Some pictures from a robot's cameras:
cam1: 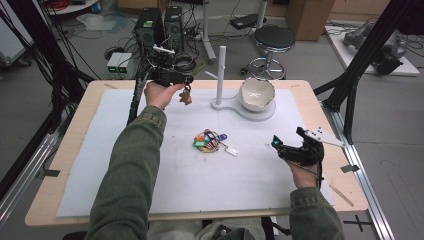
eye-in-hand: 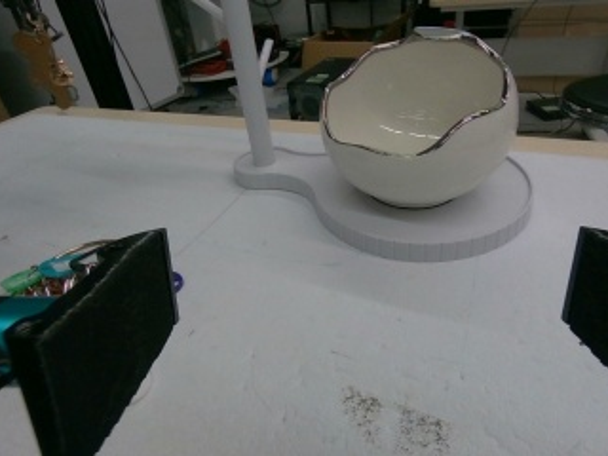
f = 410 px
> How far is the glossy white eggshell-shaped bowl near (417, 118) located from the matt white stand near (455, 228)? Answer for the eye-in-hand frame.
4.2 in
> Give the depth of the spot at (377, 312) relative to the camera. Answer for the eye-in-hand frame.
9.4 in
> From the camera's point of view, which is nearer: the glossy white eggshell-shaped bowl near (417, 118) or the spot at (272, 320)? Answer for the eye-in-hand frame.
the spot at (272, 320)
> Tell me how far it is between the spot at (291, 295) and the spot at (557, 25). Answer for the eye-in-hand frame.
77.2 in
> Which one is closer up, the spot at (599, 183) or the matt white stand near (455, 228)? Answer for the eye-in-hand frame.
the matt white stand near (455, 228)
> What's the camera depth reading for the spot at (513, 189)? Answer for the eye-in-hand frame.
11.9 in
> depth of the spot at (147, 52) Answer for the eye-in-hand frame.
90.4 in
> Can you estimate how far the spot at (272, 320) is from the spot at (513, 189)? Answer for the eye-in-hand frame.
8.0 in
